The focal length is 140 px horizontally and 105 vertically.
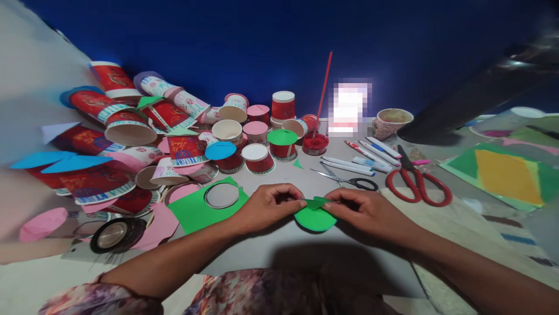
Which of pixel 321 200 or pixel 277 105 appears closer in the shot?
pixel 321 200

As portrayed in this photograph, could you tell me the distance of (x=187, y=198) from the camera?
0.303m

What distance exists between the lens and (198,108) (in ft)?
1.063

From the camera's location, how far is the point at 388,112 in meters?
0.341

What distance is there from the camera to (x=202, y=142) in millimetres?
334

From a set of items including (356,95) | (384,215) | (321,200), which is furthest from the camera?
(356,95)

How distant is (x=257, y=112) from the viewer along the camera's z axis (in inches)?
14.28

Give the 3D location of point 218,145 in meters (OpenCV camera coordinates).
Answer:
(-0.115, -0.038, 0.287)

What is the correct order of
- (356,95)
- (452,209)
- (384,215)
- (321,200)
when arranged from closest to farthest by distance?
(384,215)
(321,200)
(452,209)
(356,95)

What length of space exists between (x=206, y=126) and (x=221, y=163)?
165mm

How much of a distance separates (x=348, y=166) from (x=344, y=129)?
0.462 ft

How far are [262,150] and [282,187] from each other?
0.108m

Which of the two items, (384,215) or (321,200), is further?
(321,200)

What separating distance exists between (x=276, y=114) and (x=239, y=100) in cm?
10.0

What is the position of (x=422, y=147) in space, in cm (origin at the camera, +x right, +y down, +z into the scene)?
(37.2, -3.7, 35.1)

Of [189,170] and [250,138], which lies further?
[250,138]

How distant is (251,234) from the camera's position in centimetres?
25.3

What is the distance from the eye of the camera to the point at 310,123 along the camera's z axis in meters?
0.355

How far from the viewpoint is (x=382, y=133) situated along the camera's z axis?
0.349m

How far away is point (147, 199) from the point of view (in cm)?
29.7

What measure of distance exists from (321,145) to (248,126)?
19.1 cm

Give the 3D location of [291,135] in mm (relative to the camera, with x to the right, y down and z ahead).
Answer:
(38, -67, 301)

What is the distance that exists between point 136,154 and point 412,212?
54.9 cm
